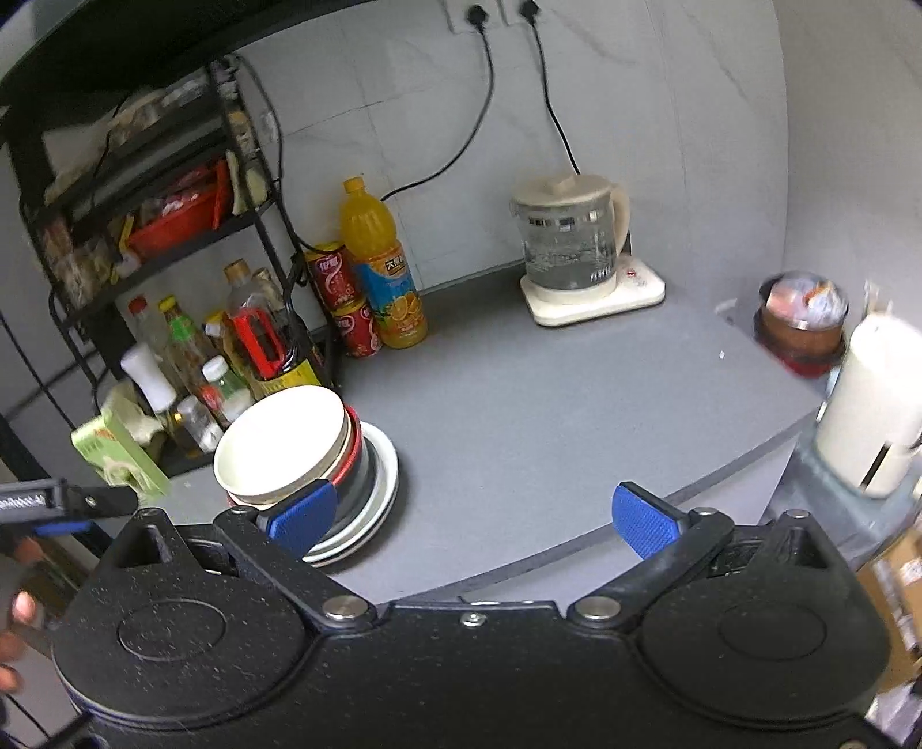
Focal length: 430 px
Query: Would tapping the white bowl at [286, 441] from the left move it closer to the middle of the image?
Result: yes
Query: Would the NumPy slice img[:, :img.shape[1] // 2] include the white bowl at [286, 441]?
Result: yes
